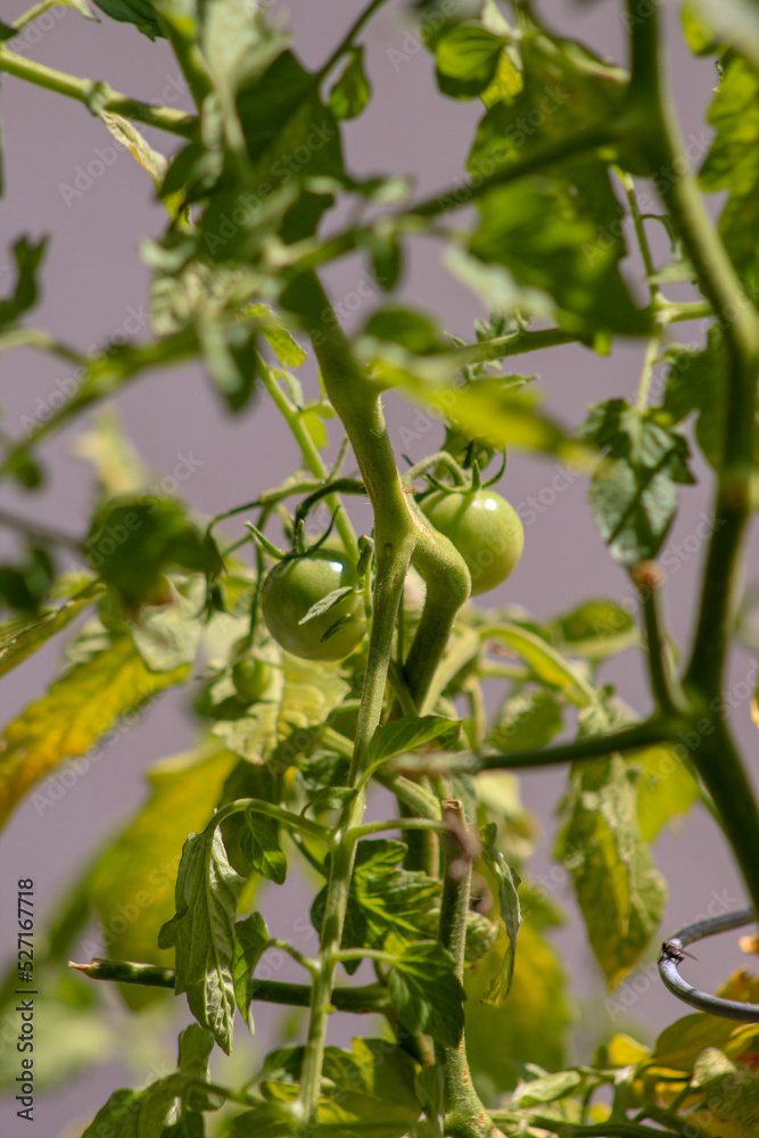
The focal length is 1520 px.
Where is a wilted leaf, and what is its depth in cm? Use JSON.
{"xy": [206, 933], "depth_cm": 52.3}
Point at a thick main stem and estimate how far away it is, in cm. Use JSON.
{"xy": [384, 627], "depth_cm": 52.1}
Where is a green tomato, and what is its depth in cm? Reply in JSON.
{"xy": [304, 594], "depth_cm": 58.6}
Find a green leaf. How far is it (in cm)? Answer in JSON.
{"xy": [611, 859], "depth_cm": 69.0}
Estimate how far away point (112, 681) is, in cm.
75.7
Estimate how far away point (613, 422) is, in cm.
48.2
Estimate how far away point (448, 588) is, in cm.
55.5
